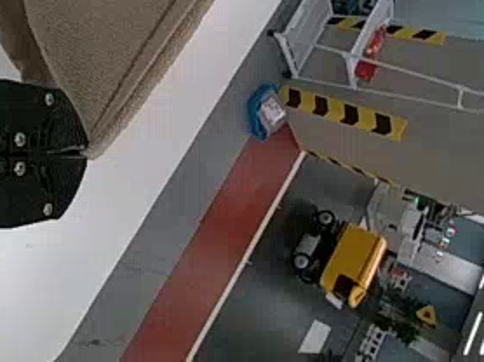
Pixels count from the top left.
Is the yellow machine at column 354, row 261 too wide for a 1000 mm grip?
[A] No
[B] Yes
A
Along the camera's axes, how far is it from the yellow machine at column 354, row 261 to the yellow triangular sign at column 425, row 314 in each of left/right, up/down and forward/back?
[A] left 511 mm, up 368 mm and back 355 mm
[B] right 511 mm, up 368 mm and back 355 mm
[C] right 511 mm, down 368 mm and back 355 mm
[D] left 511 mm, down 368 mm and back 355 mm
C
